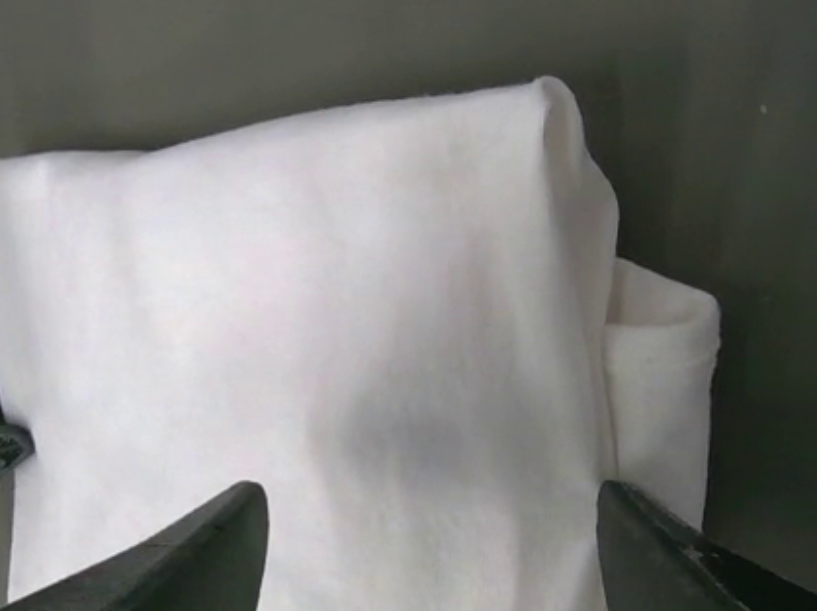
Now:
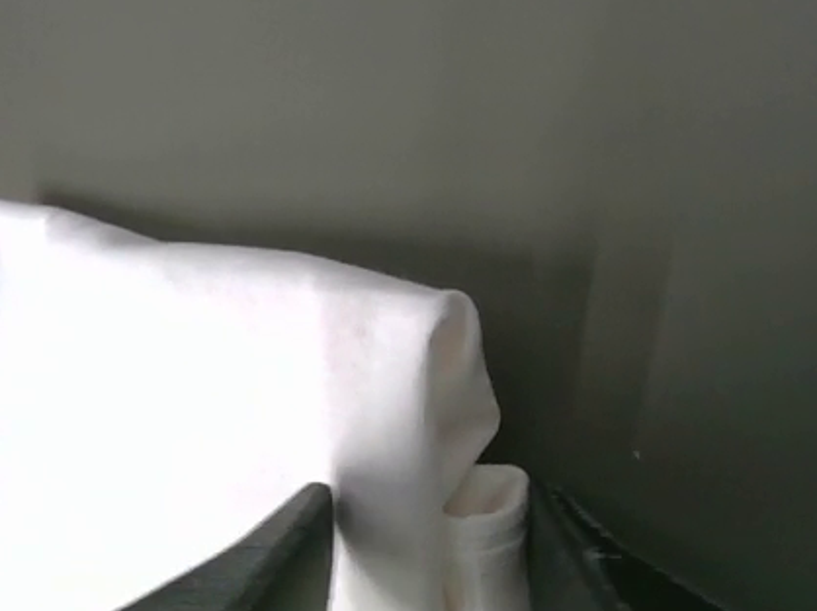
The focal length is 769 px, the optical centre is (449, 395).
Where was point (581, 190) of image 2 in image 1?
out of view
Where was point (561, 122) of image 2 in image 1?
out of view
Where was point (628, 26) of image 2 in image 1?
out of view
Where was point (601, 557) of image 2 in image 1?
on the gripper
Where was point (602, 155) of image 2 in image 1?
out of view
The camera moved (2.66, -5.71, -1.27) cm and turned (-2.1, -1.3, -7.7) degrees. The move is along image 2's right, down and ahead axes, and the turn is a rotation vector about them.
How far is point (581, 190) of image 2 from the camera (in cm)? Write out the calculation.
Match in image 1: out of view, so can't triangulate
Estimated depth ~ 13.8 cm
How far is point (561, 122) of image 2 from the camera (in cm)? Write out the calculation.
Match in image 1: out of view, so can't triangulate
Estimated depth ~ 13.9 cm
